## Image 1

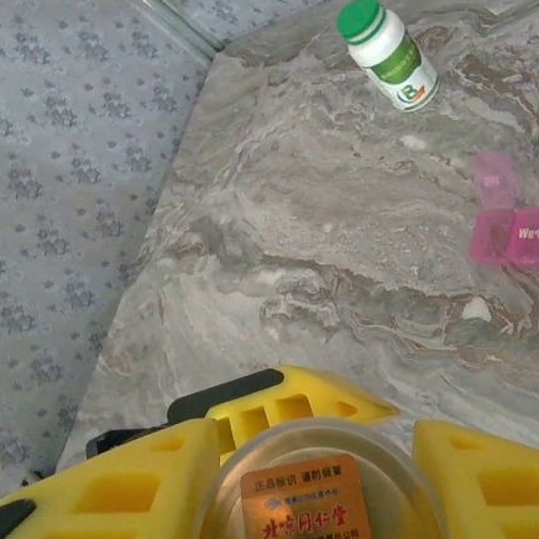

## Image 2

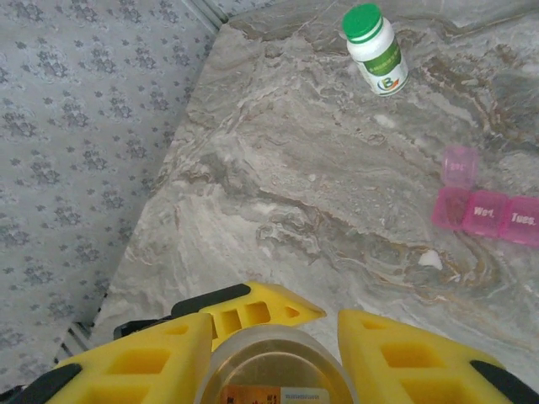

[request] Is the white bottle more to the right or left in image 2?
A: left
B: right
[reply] B
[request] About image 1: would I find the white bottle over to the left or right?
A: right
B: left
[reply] A
